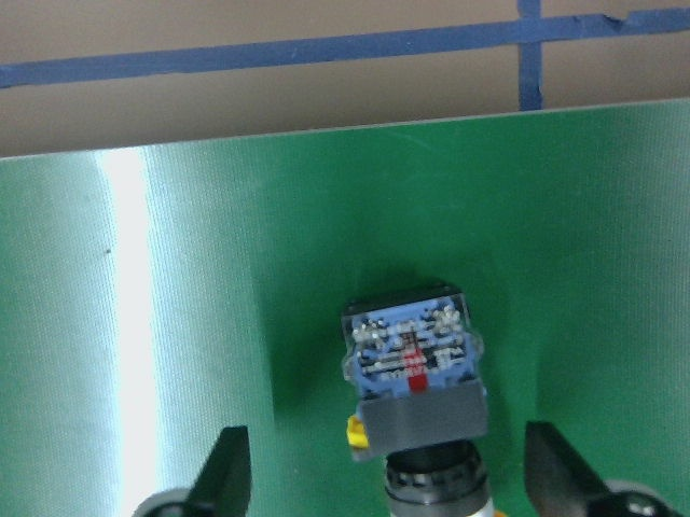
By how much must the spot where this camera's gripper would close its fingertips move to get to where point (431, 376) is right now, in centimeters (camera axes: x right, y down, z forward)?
(1.2, -2.4, -1.6)

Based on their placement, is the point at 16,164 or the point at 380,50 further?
the point at 380,50

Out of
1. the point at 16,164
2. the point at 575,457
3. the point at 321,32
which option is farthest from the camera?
the point at 321,32

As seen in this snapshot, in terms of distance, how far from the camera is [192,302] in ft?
0.531

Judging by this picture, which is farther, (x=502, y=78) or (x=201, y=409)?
(x=502, y=78)

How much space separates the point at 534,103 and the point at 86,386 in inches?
8.08

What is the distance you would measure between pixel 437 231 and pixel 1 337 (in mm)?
146

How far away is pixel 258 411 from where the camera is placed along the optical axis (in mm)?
165

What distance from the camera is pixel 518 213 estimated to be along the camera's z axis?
0.156 meters

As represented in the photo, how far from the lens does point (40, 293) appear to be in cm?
16.2

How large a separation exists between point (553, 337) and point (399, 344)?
0.175 ft

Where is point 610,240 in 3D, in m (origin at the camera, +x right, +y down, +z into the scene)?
(0.082, -0.006, 0.156)

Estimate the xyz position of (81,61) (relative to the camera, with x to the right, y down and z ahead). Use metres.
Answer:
(-0.115, -0.085, 0.217)

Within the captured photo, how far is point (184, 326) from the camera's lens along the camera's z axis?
16.3 centimetres

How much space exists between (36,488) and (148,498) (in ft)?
0.127

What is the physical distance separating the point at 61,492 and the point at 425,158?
16.4 cm

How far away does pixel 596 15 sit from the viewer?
0.211 m

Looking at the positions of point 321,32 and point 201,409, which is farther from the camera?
point 321,32

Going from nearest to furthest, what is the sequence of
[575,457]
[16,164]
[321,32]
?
[575,457] → [16,164] → [321,32]

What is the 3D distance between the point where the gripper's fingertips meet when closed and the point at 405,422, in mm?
21

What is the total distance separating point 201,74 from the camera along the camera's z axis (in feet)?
0.711

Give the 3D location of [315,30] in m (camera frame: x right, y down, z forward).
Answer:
(-0.014, -0.097, 0.213)

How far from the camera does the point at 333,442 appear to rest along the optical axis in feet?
0.545

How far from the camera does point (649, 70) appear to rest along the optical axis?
0.701 ft

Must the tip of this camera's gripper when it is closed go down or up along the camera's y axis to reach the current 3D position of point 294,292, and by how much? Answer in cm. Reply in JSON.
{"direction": "up", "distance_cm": 4.7}

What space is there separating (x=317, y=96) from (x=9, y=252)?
0.428 ft

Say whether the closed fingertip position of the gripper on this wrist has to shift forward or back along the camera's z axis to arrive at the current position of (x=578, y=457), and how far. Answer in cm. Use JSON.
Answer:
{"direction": "back", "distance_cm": 3.6}
